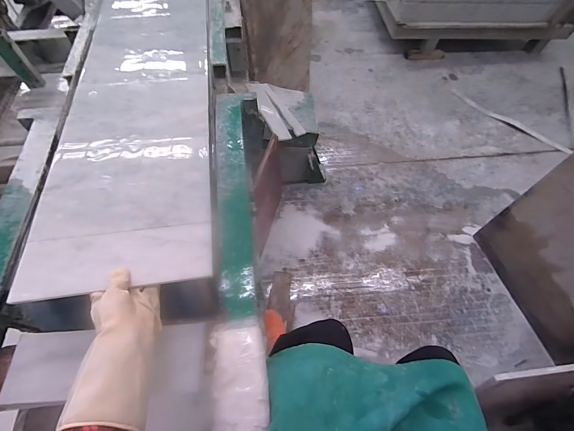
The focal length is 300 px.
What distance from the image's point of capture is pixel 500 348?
43.77 inches

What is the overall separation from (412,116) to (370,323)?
119.1cm

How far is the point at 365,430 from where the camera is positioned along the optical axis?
15.80 inches

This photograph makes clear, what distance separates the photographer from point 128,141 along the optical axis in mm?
627

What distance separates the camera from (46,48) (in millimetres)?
1120

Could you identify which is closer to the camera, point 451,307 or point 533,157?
point 451,307

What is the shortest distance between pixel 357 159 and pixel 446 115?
0.605 m

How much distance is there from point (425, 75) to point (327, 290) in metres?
1.584

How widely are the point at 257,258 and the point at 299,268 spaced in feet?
1.701

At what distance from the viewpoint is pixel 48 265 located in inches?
19.00

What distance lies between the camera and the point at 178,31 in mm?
829

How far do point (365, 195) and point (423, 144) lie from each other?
1.592 feet

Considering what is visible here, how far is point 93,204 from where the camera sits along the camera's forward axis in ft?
1.774

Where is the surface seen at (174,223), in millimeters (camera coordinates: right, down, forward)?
(-196, 14, 523)

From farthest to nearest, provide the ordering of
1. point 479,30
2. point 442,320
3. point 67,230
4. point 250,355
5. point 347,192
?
point 479,30, point 347,192, point 442,320, point 67,230, point 250,355

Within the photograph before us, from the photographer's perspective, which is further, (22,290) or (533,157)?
(533,157)

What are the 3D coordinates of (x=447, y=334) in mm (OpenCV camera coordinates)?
(609, 451, 1134)

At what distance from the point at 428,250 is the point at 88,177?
1264mm

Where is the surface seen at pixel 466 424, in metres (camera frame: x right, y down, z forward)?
(0.267, 0.312, 0.446)

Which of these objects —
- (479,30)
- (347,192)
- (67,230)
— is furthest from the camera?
(479,30)

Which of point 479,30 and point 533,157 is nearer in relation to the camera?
point 533,157

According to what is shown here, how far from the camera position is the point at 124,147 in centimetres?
61.6

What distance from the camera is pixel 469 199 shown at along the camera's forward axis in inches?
56.17
